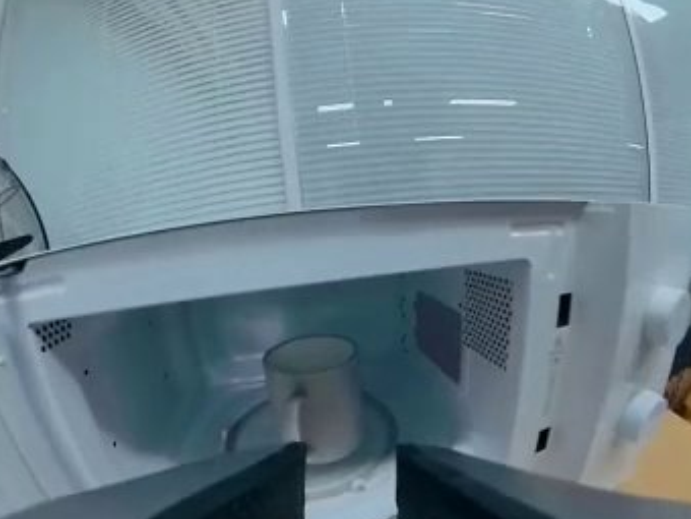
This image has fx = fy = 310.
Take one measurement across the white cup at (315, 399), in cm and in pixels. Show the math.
Actual span: about 7.2 cm
Edges: (271, 404), (360, 395)
Span in pixels = sqrt((360 - 271)^2 + (404 - 395)^2) = 89 px
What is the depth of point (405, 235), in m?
0.141
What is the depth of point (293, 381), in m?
0.225
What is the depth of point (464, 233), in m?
0.146
